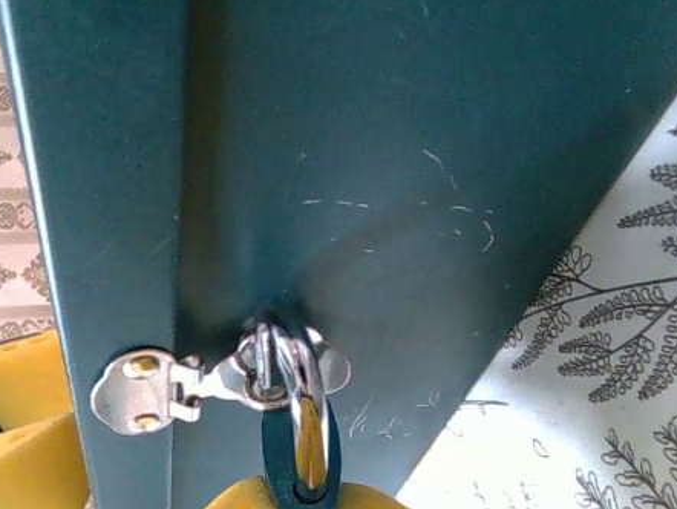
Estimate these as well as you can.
Operator: Checking: how far is the surface at [232, 465] from my camera right now? Use metres. Answer in a sentence.
Robot: From the lens, the surface at [232, 465] is about 0.121 meters away.
Operator: Check which of the surface at [209, 463] and the box seen at [418, 106] is farther from the camera. Answer in a sentence.
Robot: Comparing the surface at [209, 463] with the box seen at [418, 106], the object at greater depth is the surface at [209, 463].
Operator: Checking: how far is the padlock seen at [302, 449] from my camera right now? Use metres. Tell me briefly.
Robot: The padlock seen at [302, 449] sits 0.082 meters from the camera.
